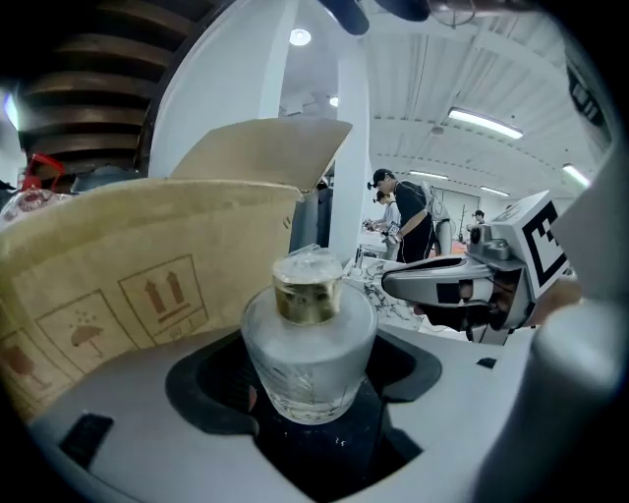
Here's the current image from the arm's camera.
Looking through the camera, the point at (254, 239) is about 14.0 cm away.
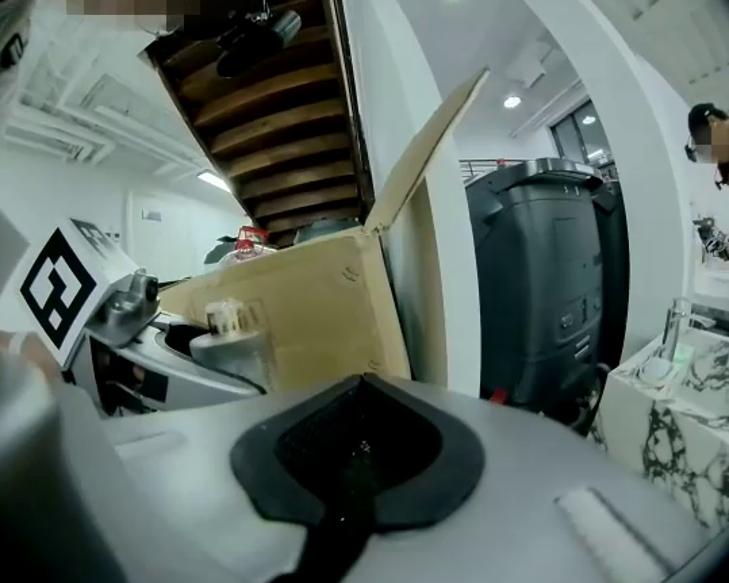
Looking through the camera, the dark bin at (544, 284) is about 49.4 cm away.
